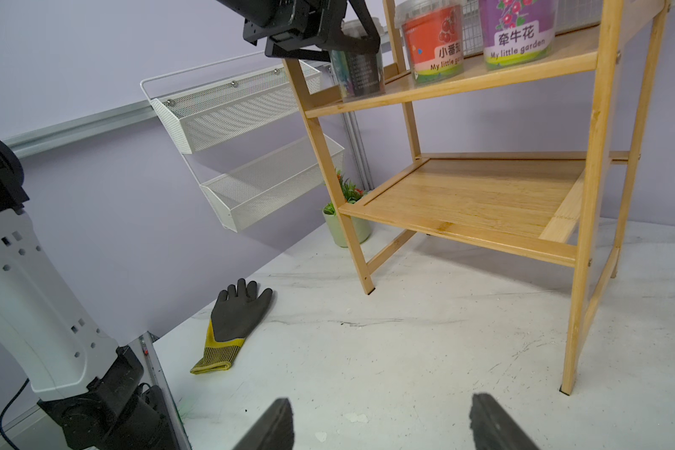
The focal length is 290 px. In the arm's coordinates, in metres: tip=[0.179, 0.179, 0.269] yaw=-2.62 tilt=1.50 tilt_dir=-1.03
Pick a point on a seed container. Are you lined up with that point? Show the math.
Seed container: pixel (360, 75)
Where the gripper would land if lowered straight down: below the picture
Error right in the picture ≈ -0.001 m
Error up in the picture ≈ 0.309 m
Picture right, in the arm's axes = (cos(yaw), sin(yaw)) = (cos(-2.62), sin(-2.62)) = (-0.867, -0.498)
Picture up, in the arm's axes = (-sin(yaw), cos(yaw)) = (0.498, -0.867)
Move = error right × picture right + error up × picture up = -0.001 × (-0.867, -0.498) + 0.309 × (0.498, -0.867) = (0.155, -0.267) m
Goal = tip + move = (0.179, 0.179) + (0.155, -0.267) = (0.334, -0.088) m
Length of the move = √(0.155² + (-0.267)²) = 0.309 m
Lined up (within 0.02 m)? 0.309 ≥ 0.02, so no
